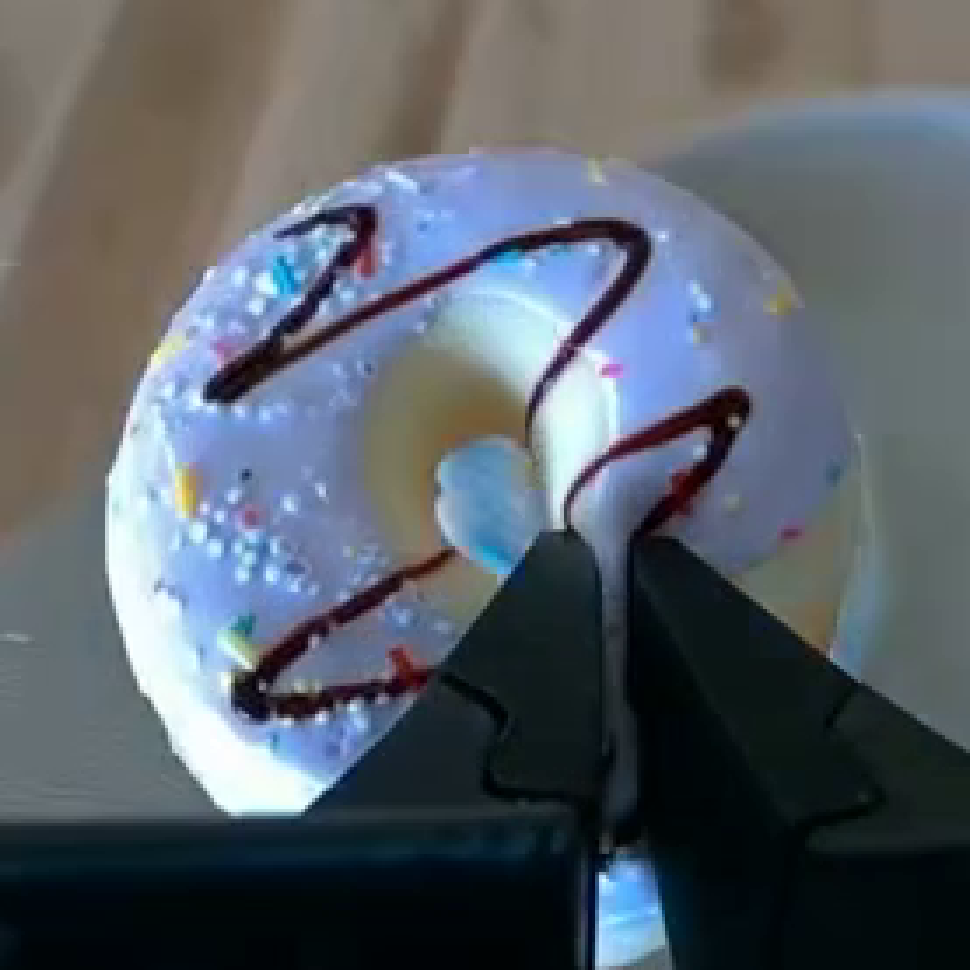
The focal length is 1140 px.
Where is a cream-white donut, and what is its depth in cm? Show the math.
Pixel: (492, 292)
Edges: (109, 560), (815, 340)
Apparent size = √((815 - 109)² + (560 - 340)²) = 739 px
Actual size ≈ 7.5 cm
Depth = focal length × actual size / apparent size = 1140 × 7.5 / 739 = 11.6 cm
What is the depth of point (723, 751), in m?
0.072
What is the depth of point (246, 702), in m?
0.105
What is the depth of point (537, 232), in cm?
12.0
